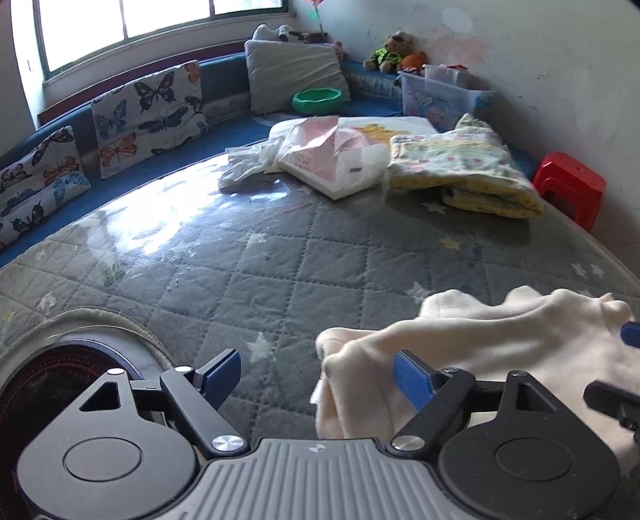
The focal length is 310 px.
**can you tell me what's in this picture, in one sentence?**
a robot gripper is over a grey quilted surface with stars on it, with a cream cloth, a plastic bag and a folded patterned cloth on top, and a blue bench with butterfly cushions behind it.

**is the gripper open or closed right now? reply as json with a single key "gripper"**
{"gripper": "open"}

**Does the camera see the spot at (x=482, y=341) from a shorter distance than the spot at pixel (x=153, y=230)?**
yes

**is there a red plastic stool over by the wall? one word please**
yes

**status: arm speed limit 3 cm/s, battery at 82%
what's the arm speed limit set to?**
the arm speed limit is 3 cm/s.

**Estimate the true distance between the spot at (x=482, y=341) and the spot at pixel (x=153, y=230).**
330 mm

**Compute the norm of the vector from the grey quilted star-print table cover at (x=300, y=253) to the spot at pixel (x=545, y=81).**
1472 mm

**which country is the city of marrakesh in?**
morocco

